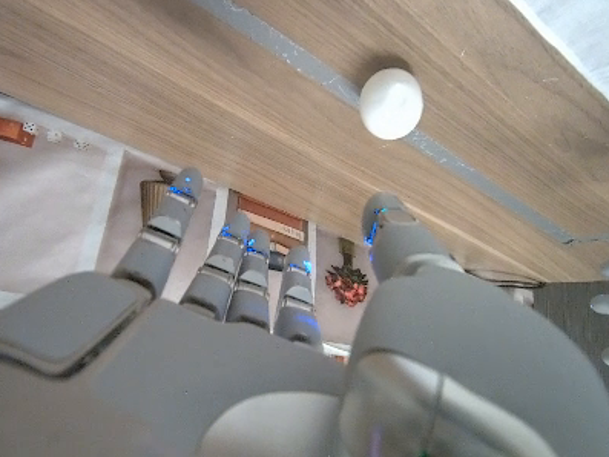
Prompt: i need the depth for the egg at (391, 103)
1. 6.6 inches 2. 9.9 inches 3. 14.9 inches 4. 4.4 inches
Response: 2. 9.9 inches

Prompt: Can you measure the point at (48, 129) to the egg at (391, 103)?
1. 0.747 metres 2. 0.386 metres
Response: 2. 0.386 metres

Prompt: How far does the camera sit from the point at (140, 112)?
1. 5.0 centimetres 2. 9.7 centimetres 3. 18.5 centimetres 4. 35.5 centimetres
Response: 4. 35.5 centimetres

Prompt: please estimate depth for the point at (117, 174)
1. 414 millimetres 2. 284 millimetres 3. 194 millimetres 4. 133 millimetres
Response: 1. 414 millimetres

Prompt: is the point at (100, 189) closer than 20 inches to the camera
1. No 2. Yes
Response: 2. Yes

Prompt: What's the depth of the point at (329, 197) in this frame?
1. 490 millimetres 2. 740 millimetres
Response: 1. 490 millimetres

